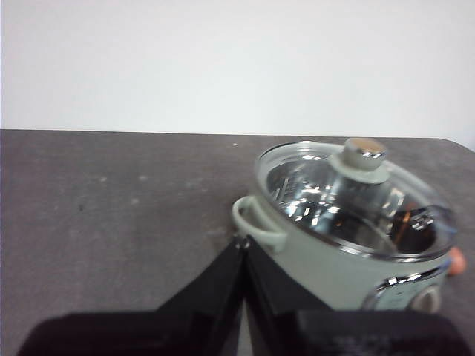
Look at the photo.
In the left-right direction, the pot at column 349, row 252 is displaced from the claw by 9.6cm to the right.
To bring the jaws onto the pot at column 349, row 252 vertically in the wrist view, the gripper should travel 9.9cm down.
